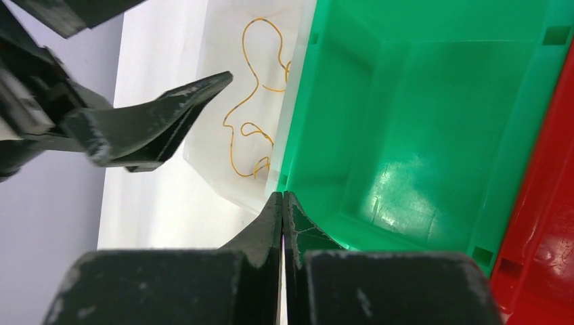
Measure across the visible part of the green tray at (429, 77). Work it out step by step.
Real span ≈ 11.7 cm
Edge pixels: (298, 88), (534, 140)
Apparent span = √((534 - 298)² + (140 - 88)²) = 242 px
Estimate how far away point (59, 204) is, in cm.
59.9
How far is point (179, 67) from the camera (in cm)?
42.9
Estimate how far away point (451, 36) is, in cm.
18.8
